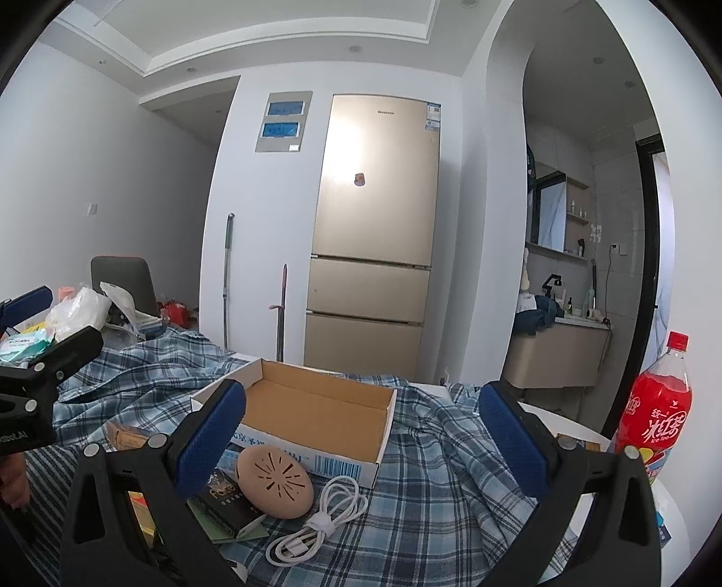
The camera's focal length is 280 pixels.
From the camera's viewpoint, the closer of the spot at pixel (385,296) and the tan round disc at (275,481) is the tan round disc at (275,481).
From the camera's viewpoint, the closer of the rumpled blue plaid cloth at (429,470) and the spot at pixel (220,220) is the rumpled blue plaid cloth at (429,470).
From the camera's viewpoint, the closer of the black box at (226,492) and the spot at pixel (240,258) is the black box at (226,492).
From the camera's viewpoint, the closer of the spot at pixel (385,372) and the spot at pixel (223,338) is the spot at pixel (385,372).
